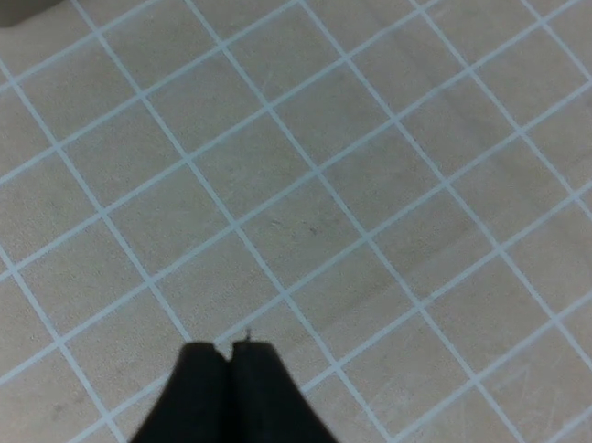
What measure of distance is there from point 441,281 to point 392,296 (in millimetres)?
24

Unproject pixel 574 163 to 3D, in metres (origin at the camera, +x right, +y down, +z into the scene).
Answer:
(0.133, -0.028, 0.416)

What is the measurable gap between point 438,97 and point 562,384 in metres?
0.145

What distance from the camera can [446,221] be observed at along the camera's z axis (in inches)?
15.71

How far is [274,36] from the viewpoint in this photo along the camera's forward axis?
0.410 meters

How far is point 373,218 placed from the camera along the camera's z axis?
15.51 inches

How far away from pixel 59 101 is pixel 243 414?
12.57 inches

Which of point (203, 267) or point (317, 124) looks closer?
point (203, 267)

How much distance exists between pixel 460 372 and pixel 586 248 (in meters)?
0.087

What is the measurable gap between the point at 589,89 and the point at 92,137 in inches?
9.70

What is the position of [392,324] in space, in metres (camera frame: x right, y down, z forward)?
(0.043, 0.047, 0.383)

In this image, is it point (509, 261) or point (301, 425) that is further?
point (509, 261)

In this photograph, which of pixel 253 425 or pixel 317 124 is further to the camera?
pixel 317 124

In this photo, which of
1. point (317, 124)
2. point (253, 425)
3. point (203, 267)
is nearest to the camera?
point (253, 425)

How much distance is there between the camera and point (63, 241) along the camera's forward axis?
1.209ft

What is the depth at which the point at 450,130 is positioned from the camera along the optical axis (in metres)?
0.411

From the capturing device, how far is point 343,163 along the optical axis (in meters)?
0.399

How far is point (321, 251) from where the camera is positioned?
386mm

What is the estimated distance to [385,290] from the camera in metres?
0.386

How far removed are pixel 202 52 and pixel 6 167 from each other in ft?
0.361

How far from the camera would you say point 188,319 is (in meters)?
0.369

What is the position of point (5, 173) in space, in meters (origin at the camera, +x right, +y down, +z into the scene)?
(-0.134, -0.022, 0.372)

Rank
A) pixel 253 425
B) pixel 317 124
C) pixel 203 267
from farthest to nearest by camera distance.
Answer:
pixel 317 124, pixel 203 267, pixel 253 425
